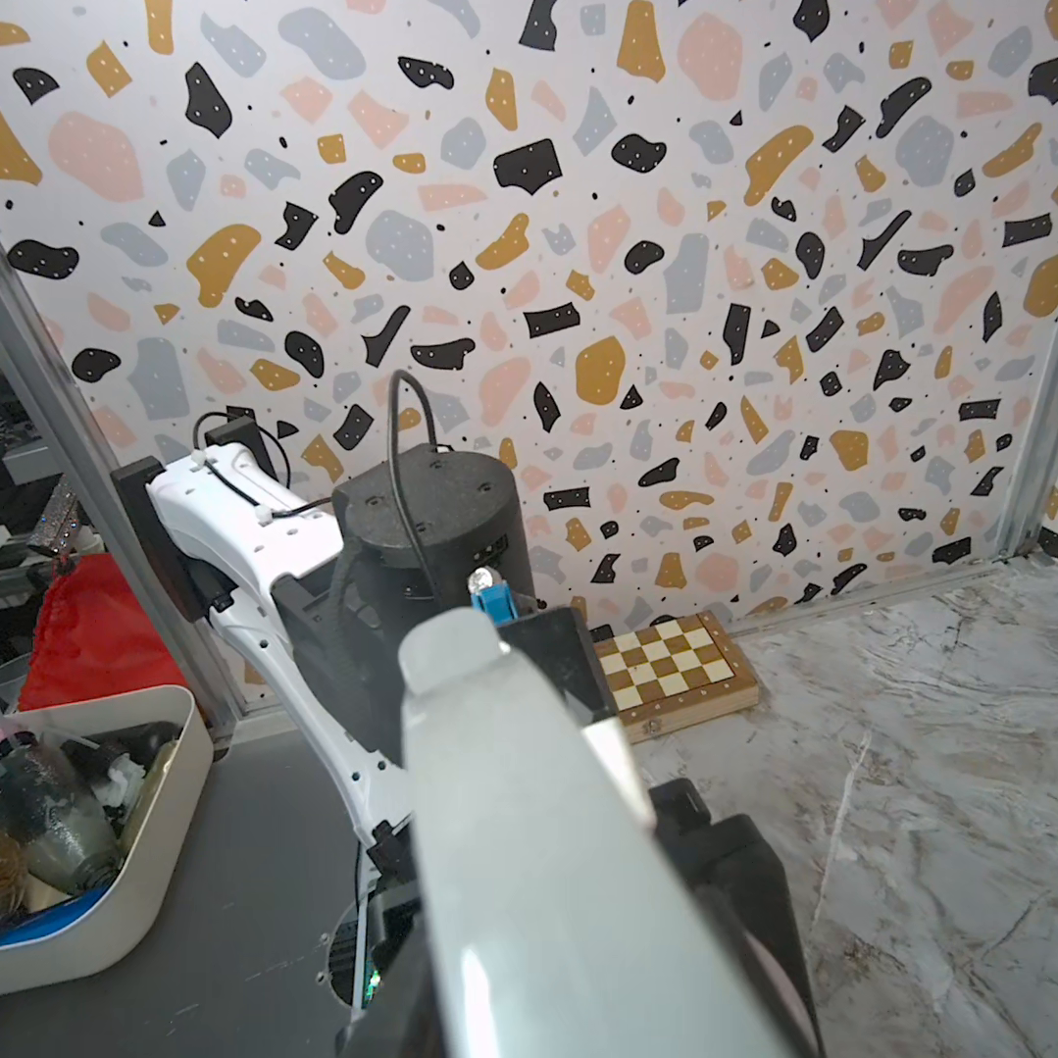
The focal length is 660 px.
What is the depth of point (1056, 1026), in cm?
45.2
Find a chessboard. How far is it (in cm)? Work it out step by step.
Position in the image: (677, 669)
Endpoints: (663, 621), (694, 723)
Apparent span = sqrt((694 - 663)**2 + (723 - 621)**2) = 107 px
True span ~ 12.0 cm
Depth = focal length * true span / apparent span = 660 * 12.0 / 107 = 74.0 cm
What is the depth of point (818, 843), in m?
0.573
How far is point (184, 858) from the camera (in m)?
0.624
